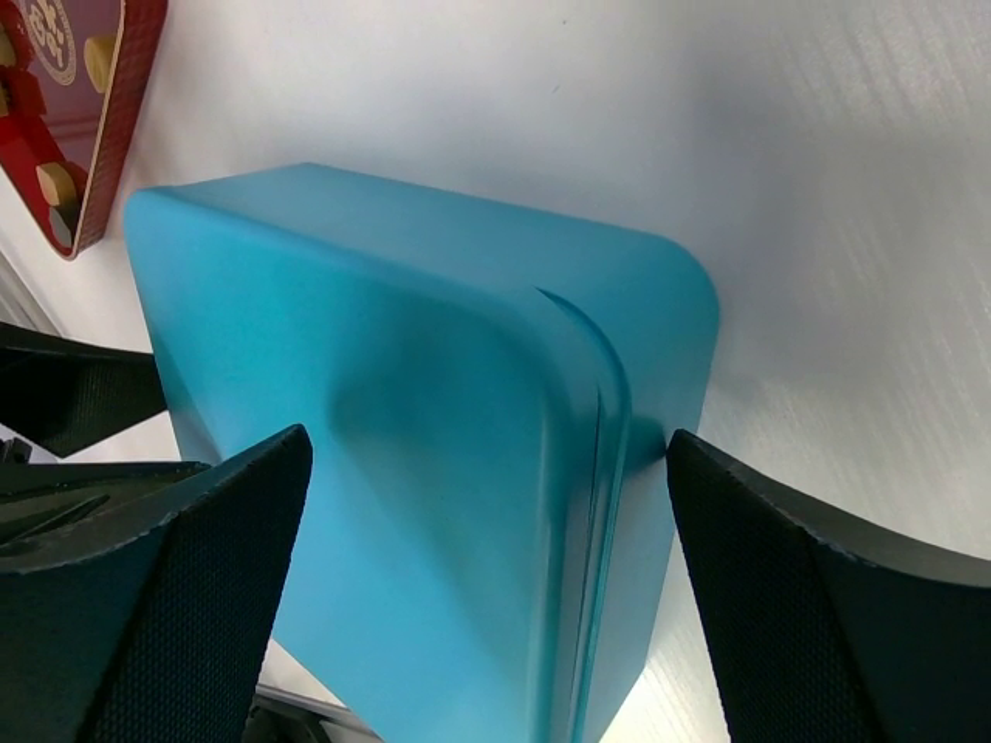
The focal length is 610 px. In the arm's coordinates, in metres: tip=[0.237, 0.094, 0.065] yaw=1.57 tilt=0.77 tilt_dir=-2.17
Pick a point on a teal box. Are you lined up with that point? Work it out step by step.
Teal box: at (490, 364)
Spot straight below the gripper: (486, 443)
Gap right in the image ≈ 0.016 m
Gap up in the image ≈ 0.034 m
Image right, in the arm's axes = (cos(yaw), sin(yaw)) = (cos(1.57), sin(1.57)) = (0.001, 1.000)
Image up, in the arm's axes = (-sin(yaw), cos(yaw)) = (-1.000, 0.001)
Move = gap right * image right + gap up * image up = 0.016 * (0.001, 1.000) + 0.034 * (-1.000, 0.001) = (-0.034, 0.016) m
Target = tip + move = (0.237, 0.094) + (-0.034, 0.016) = (0.203, 0.110) m
Distance to move = sqrt((-0.034)^2 + 0.016^2) = 0.038 m
Lined up (within 0.02 m)? 0.038 >= 0.02, so no
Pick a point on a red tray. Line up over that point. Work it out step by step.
Red tray: at (73, 127)
Spot straight below the gripper: (486, 443)
Gap right in the image ≈ -0.337 m
Gap up in the image ≈ 0.051 m
Image right, in the arm's axes = (cos(yaw), sin(yaw)) = (cos(1.57), sin(1.57)) = (0.001, 1.000)
Image up, in the arm's axes = (-sin(yaw), cos(yaw)) = (-1.000, 0.001)
Move = gap right * image right + gap up * image up = -0.337 * (0.001, 1.000) + 0.051 * (-1.000, 0.001) = (-0.051, -0.337) m
Target = tip + move = (0.237, 0.094) + (-0.051, -0.337) = (0.186, -0.243) m
Distance to move = sqrt((-0.051)^2 + (-0.337)^2) = 0.341 m
Lined up before the move (within 0.02 m)? 0.341 >= 0.02, so no
